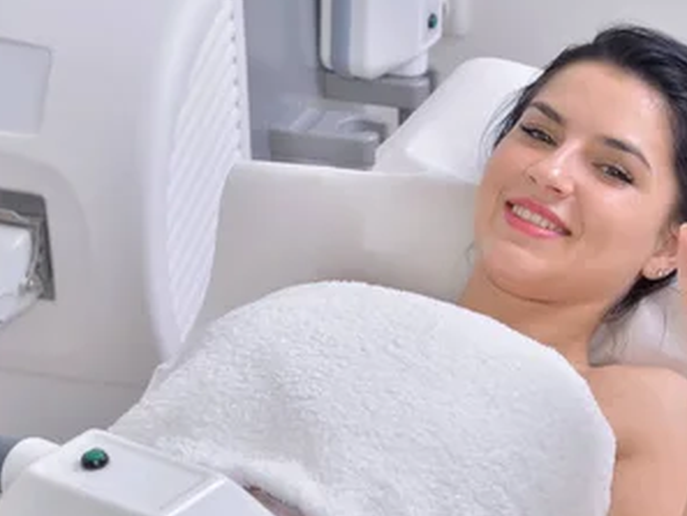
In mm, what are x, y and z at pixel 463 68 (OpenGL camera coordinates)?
(136, 214, -2185)

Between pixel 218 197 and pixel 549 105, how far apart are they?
45cm

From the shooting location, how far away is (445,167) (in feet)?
6.60

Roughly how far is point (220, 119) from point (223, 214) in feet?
0.48

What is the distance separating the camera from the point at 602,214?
1.66 meters

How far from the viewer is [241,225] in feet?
6.21

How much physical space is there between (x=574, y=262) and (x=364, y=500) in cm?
33

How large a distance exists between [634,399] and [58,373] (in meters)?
0.64

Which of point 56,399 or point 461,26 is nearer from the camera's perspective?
point 56,399

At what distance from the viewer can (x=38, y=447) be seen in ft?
4.07

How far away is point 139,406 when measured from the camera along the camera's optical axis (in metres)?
1.62

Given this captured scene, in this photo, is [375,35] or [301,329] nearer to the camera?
[301,329]

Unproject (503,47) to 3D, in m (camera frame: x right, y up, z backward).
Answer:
(0.21, 0.28, -2.57)

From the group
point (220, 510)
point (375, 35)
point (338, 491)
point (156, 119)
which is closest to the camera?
point (220, 510)

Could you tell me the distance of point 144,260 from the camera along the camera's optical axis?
73.3 inches

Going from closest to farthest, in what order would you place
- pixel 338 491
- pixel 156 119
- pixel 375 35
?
pixel 338 491 < pixel 156 119 < pixel 375 35

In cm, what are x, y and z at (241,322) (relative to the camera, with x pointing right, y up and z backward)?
(-9, -5, -164)

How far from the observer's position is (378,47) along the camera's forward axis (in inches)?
87.3

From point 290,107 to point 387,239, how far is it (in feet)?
1.30

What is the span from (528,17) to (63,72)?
2.87ft

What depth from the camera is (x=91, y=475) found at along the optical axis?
1.23 m

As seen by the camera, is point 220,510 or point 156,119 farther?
point 156,119

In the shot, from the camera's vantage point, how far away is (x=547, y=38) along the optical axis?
2.54 m
